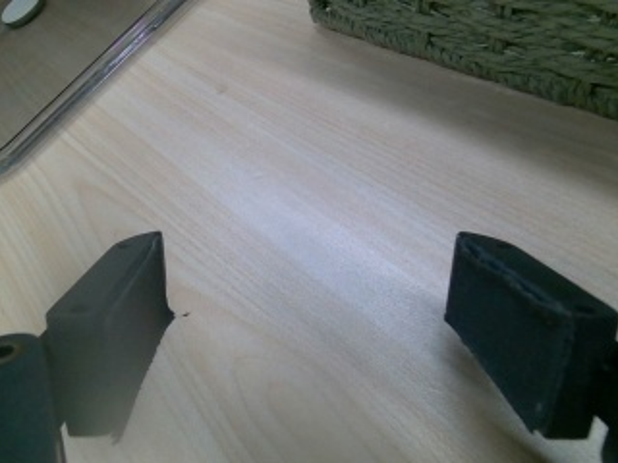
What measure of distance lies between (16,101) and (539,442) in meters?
0.30

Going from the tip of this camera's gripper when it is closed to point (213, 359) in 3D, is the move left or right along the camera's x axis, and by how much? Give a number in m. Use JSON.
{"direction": "left", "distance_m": 0.029}

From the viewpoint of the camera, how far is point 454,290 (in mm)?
94

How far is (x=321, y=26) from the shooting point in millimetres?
195

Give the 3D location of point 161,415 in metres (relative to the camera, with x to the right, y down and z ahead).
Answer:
(-0.047, 0.059, 0.130)

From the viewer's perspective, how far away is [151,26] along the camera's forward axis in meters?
0.24

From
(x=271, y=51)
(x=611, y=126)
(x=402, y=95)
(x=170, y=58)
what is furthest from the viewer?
(x=170, y=58)

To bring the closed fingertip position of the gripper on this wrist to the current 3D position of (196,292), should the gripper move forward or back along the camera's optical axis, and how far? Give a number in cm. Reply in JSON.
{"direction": "forward", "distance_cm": 3.5}

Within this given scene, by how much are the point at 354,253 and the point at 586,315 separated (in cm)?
7.7

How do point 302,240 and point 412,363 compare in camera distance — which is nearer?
point 412,363

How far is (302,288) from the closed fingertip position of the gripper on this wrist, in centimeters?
2.8

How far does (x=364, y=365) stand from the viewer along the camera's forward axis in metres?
0.12

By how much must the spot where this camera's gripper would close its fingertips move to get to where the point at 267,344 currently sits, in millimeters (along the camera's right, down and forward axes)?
(-11, 30, 19)

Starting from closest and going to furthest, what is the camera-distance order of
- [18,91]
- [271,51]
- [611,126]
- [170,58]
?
[611,126], [271,51], [170,58], [18,91]

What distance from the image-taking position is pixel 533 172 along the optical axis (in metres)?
0.14

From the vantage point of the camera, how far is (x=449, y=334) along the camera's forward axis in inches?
4.73

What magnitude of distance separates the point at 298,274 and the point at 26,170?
169mm

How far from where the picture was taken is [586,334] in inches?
2.62

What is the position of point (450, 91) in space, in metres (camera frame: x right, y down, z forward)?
(0.051, -0.051, 0.157)

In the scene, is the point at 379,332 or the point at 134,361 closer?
the point at 134,361

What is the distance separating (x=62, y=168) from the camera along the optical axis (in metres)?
0.20

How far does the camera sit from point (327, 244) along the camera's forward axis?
0.14 metres

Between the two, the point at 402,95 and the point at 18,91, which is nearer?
the point at 402,95

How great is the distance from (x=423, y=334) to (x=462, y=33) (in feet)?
0.33

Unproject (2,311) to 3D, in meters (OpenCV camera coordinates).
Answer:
(-0.132, 0.035, 0.168)

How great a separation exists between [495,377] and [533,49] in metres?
0.10

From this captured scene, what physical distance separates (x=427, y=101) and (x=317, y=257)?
0.07 metres
